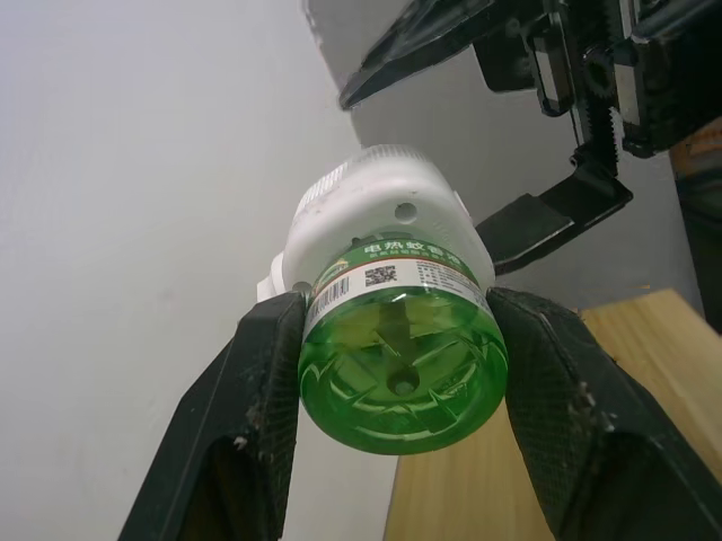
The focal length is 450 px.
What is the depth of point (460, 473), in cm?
36.9
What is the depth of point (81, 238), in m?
0.200
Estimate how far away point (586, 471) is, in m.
0.061
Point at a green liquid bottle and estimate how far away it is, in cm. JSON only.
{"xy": [402, 369], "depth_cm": 8.3}
